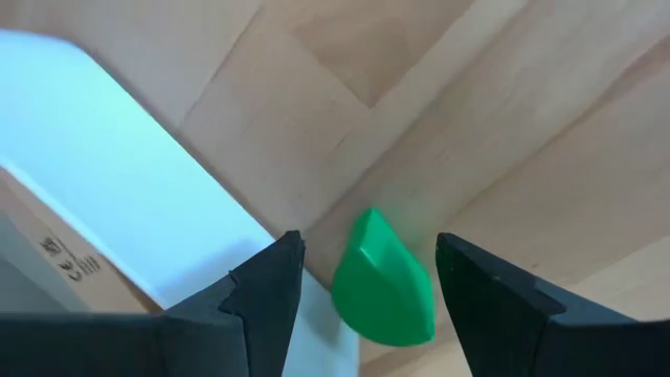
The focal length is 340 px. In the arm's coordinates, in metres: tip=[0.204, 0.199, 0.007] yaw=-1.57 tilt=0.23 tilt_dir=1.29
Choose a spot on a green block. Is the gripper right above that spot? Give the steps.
Green block: at (386, 283)
Going straight down, the gripper lands at: (369, 251)
Error right in the picture ≈ 0.007 m
Error up in the picture ≈ -0.008 m
Picture right, in the arm's axes = (cos(yaw), sin(yaw)) = (cos(-1.57), sin(-1.57)) = (0.001, -1.000)
Picture up, in the arm's axes = (-sin(yaw), cos(yaw)) = (1.000, 0.001)
Move = error right × picture right + error up × picture up = 0.007 × (0.001, -1.000) + (-0.008) × (1.000, 0.001) = (-0.008, -0.007) m
Goal = tip + move = (0.204, 0.199) + (-0.008, -0.007) = (0.196, 0.192) m
Distance to move = √((-0.008)² + (-0.007)²) = 0.011 m
Lined up (within 0.02 m)? 0.011 < 0.02, so yes
